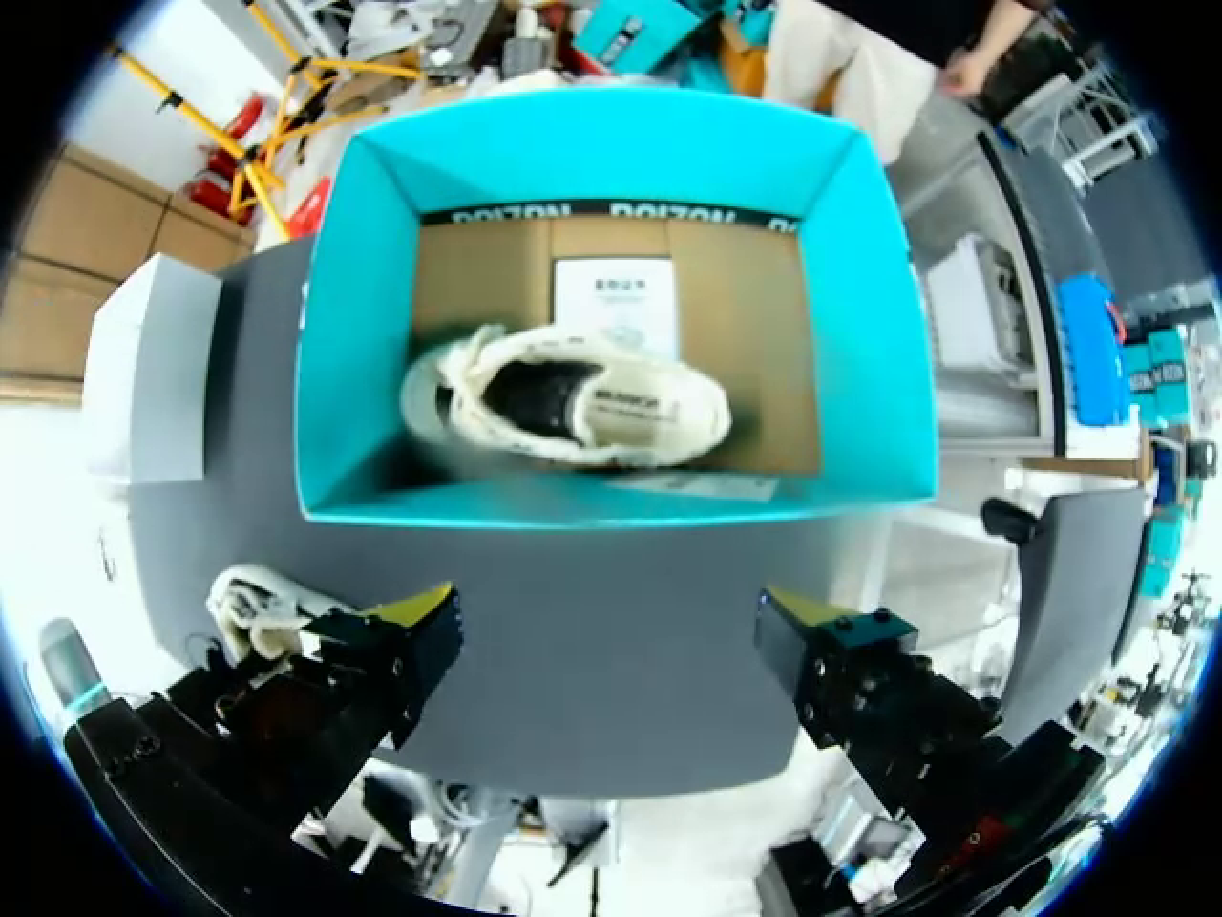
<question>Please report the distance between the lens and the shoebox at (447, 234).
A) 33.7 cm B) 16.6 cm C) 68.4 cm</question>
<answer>A</answer>
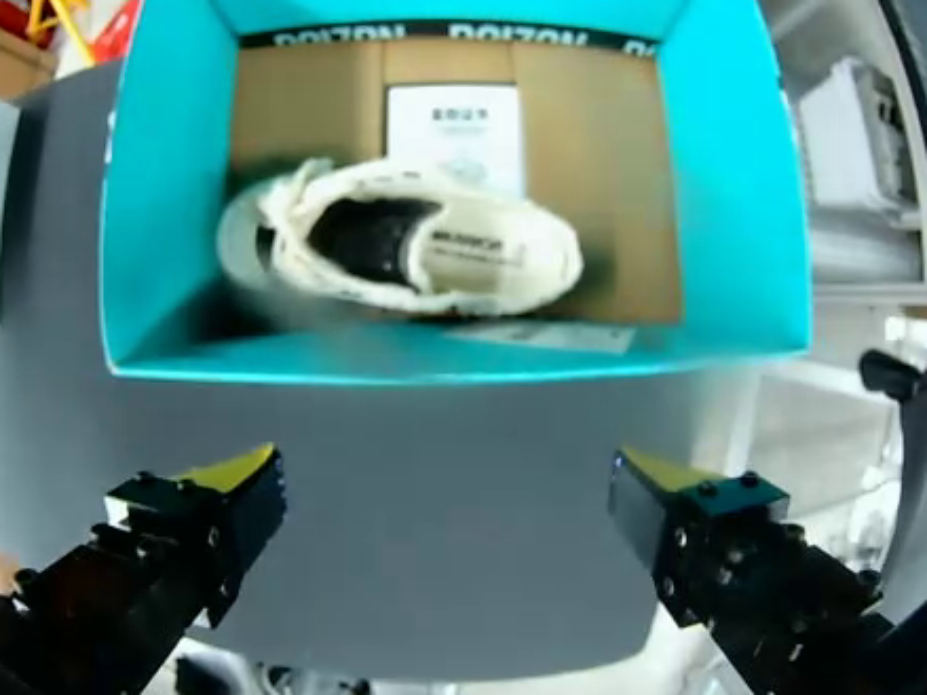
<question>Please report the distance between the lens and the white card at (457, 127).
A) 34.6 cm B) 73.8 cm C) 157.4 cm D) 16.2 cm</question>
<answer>A</answer>
